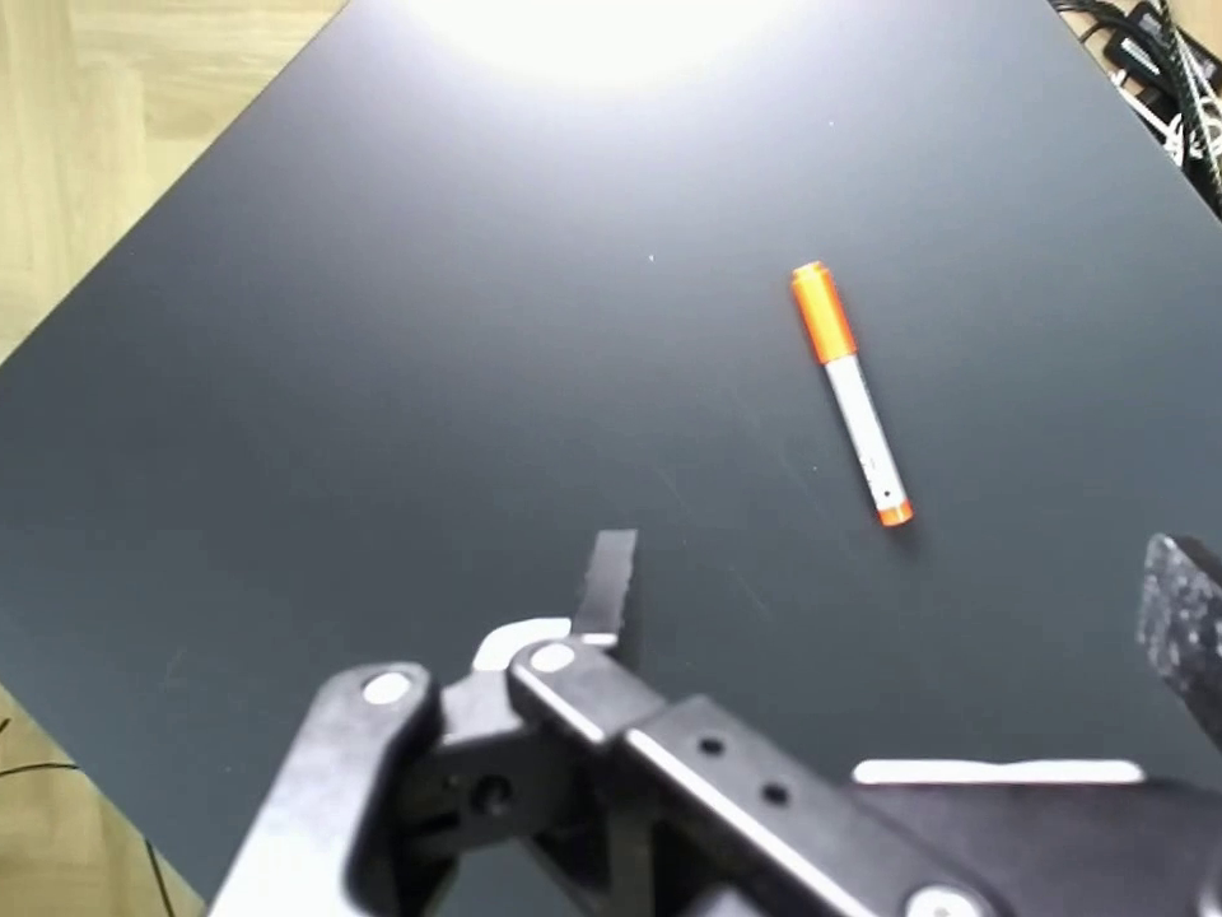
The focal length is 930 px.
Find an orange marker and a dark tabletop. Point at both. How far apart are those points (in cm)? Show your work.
Orange marker: at (850, 395), depth ~ 47.1 cm
Dark tabletop: at (411, 420), depth ~ 51.8 cm
Gap in the image plane ~ 23.7 cm
Depth gap = 51.8 - 47.1 = 4.7 cm
Distance = sqrt(gap in the image plane**2 + depth gap**2) = sqrt(23.7**2 + 4.7**2) = 24.2 cm
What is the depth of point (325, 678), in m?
0.553
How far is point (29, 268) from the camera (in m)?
1.356
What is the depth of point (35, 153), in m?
1.322
